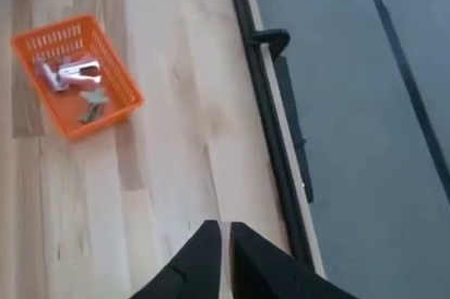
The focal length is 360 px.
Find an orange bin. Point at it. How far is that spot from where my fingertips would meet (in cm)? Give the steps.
Where the fingertips would meet: at (225, 235), depth ≈ 10.9 cm
Orange bin: at (71, 38), depth ≈ 49.2 cm
Forward = object depth − fingertip depth = 49.2 − 10.9 = 38.3 cm
Right of the fingertips ≈ -17.7 cm
Down from the fingertips ≈ -20.8 cm
Distance = √(forward² + right² + down²) = √(38.3² + (-17.7)² + (-20.8)²) = 47.0 cm
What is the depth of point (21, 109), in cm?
47.3
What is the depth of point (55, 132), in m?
0.47
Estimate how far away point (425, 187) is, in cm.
169.8
